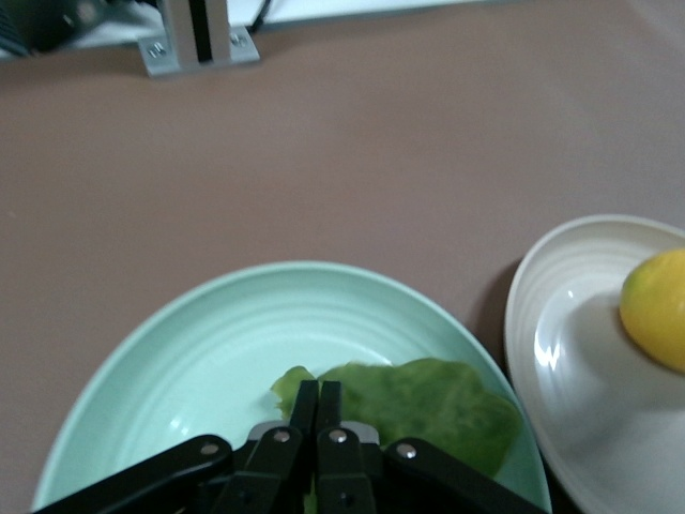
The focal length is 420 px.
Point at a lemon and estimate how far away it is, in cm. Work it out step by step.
Location: (653, 293)
Edge pixels: (652, 257), (652, 358)
Apparent span = 358 - 257 = 101 px
Real span ~ 5.5 cm
Distance from the camera = focal length * real span / apparent span = 420 * 5.5 / 101 = 22.9 cm
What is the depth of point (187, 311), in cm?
19.1
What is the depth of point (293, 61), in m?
0.32
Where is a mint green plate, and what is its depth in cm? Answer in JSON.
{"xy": [196, 369], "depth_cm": 19.0}
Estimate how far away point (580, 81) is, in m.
0.37
